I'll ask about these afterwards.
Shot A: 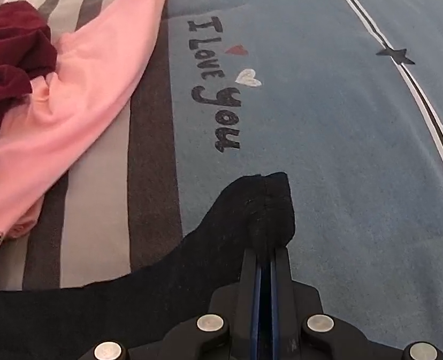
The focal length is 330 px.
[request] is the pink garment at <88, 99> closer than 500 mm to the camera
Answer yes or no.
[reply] yes
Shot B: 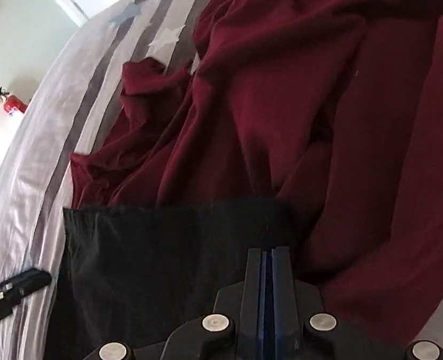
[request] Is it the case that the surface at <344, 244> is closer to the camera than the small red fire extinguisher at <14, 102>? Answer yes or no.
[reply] yes
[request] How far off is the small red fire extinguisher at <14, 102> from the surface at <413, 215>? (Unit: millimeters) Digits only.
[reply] 2016
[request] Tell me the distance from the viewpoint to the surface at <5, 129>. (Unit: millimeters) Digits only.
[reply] 1732
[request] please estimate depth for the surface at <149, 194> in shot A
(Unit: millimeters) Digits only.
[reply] 215
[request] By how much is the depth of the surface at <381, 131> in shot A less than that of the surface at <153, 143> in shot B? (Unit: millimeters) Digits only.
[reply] 92
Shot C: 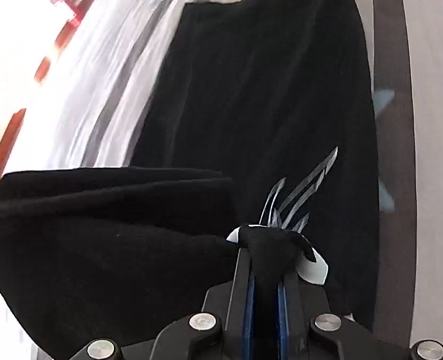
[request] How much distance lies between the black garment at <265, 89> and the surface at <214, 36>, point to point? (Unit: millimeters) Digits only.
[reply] 156
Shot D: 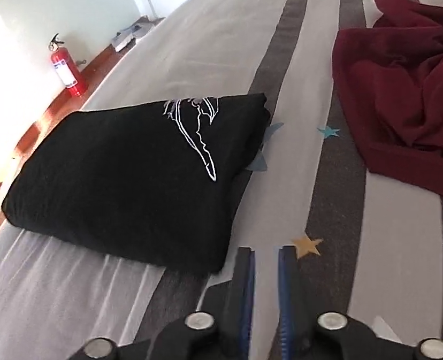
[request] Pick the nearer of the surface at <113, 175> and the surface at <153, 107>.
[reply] surface at <113, 175>
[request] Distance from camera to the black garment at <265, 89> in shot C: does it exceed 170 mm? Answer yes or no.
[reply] yes
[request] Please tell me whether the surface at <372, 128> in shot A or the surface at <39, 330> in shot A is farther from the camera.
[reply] surface at <372, 128> in shot A
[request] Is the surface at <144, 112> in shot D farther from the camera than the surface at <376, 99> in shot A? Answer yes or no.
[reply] yes
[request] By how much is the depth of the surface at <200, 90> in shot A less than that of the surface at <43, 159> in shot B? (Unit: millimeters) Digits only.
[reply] 251
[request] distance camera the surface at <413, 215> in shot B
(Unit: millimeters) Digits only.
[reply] 122
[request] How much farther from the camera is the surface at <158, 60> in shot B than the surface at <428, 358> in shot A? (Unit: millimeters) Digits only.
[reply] 360
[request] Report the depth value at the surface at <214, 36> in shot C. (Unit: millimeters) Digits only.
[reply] 474
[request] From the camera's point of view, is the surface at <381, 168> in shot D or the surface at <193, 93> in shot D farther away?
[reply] surface at <193, 93> in shot D
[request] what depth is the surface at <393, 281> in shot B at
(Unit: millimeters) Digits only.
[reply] 120
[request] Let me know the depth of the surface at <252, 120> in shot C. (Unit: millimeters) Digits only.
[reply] 375
